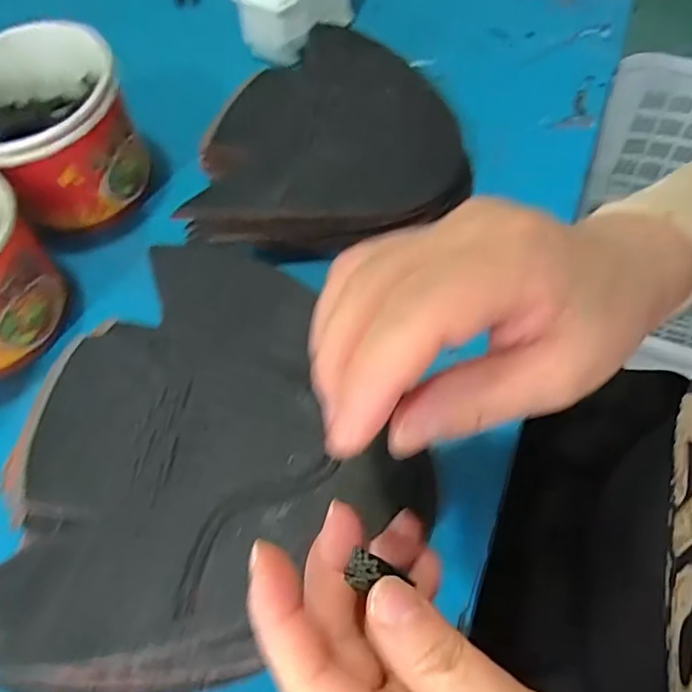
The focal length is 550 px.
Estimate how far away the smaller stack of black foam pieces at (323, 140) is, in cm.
40.6
